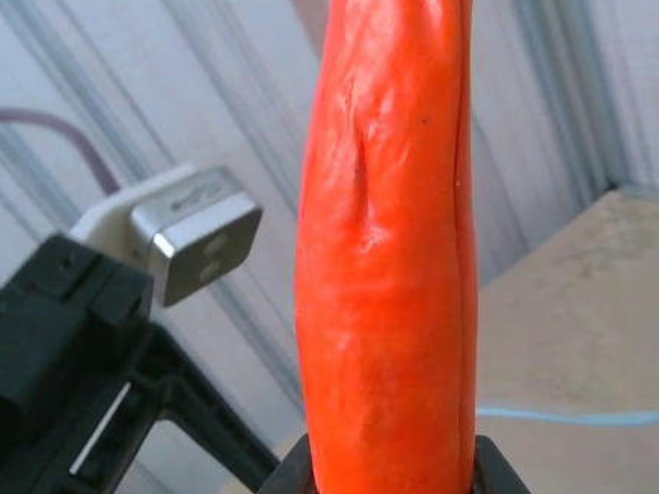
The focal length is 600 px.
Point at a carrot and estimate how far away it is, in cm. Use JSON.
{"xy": [386, 241], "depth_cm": 7.0}
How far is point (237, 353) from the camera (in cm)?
64.7
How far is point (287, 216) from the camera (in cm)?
62.8
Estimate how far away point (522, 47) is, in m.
0.688
